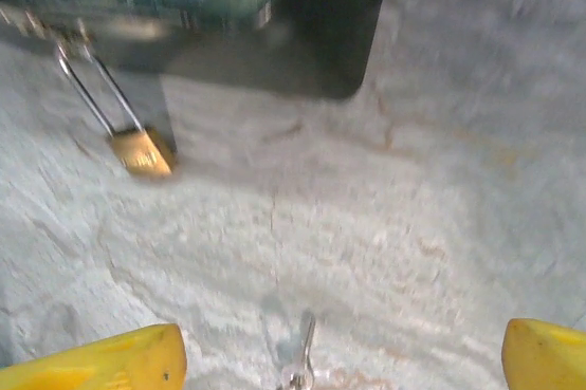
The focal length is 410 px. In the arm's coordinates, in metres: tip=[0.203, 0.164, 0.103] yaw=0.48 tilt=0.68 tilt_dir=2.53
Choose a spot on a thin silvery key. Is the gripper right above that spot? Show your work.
Thin silvery key: at (298, 371)
Spot straight below the gripper: (418, 298)
Gap right in the picture ≈ -0.056 m
Gap up in the picture ≈ -0.034 m
Picture right, in the arm's axes = (cos(yaw), sin(yaw)) = (cos(0.48), sin(0.48)) = (0.887, 0.462)
Picture up, in the arm's axes = (-sin(yaw), cos(yaw)) = (-0.462, 0.887)
Move = gap right × picture right + gap up × picture up = -0.056 × (0.887, 0.462) + (-0.034) × (-0.462, 0.887) = (-0.034, -0.056) m
New position = tip + move = (0.203, 0.164) + (-0.034, -0.056) = (0.169, 0.108) m
Distance to move = √((-0.034)² + (-0.056)²) = 0.066 m
Lined up (within 0.02 m)? 0.066 ≥ 0.02, so no
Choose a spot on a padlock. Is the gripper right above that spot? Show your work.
Padlock: at (140, 152)
Spot straight below the gripper: (418, 298)
Gap right in the picture ≈ -0.133 m
Gap up in the picture ≈ 0.072 m
Picture right, in the arm's axes = (cos(yaw), sin(yaw)) = (cos(0.48), sin(0.48)) = (0.887, 0.462)
Picture up, in the arm's axes = (-sin(yaw), cos(yaw)) = (-0.462, 0.887)
Move = gap right × picture right + gap up × picture up = -0.133 × (0.887, 0.462) + 0.072 × (-0.462, 0.887) = (-0.151, 0.002) m
New position = tip + move = (0.203, 0.164) + (-0.151, 0.002) = (0.052, 0.166) m
Distance to move = √((-0.151)² + 0.002²) = 0.151 m
Lined up (within 0.02 m)? 0.151 ≥ 0.02, so no
